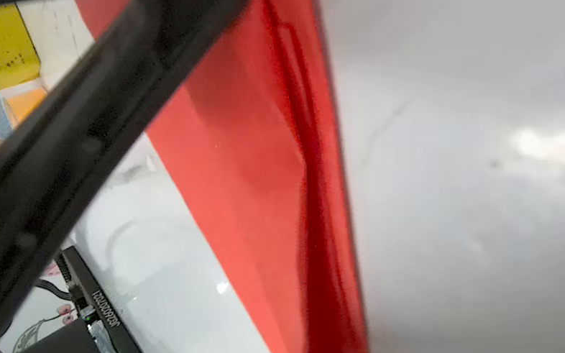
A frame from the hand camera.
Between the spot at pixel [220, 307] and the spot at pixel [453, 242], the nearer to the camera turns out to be the spot at pixel [453, 242].
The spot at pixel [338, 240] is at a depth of 75 millimeters.
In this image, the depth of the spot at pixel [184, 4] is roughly 65 millimeters.
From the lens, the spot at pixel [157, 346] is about 271 millimeters away.
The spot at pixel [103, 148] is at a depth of 70 millimeters.
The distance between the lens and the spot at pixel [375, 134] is 62 millimeters.
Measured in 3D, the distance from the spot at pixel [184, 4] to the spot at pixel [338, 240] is 39 millimeters.
